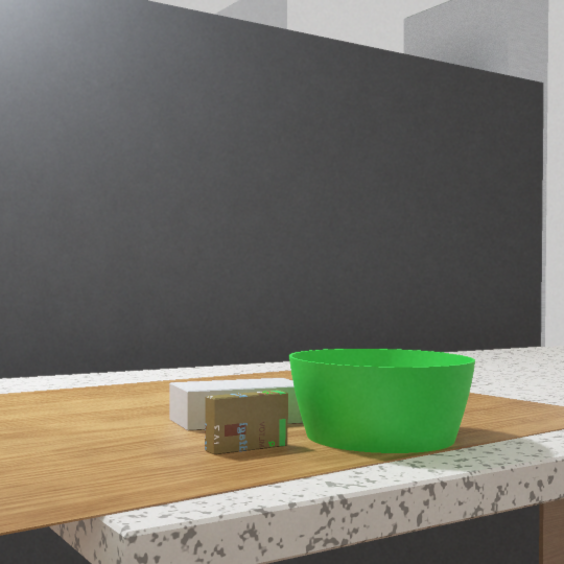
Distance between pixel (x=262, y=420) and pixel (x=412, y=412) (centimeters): 10.0 cm
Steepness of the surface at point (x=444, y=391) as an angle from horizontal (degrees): 79 degrees
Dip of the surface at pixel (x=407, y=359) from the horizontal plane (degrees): 82 degrees
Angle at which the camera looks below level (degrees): 0 degrees
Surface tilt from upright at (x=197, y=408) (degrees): 0 degrees
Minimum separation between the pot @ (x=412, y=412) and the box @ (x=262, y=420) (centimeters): 1.3 cm
